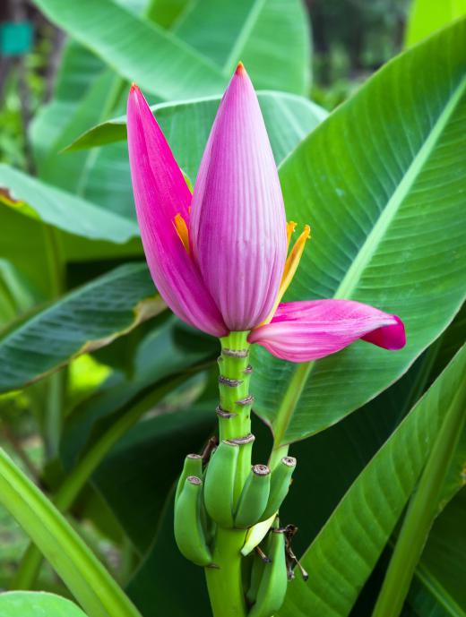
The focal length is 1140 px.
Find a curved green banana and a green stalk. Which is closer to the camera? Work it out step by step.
Curved green banana: at (191, 523), depth ≈ 66.0 cm
Green stalk: at (83, 476), depth ≈ 99.5 cm
Compare the depths: 66.0 < 99.5
Closer: curved green banana
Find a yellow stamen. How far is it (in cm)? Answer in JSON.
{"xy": [290, 265], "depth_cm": 69.2}
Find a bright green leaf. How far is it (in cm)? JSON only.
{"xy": [201, 120], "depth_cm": 87.1}
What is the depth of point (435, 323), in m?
0.76
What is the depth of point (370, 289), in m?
0.82
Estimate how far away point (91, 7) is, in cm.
124.3
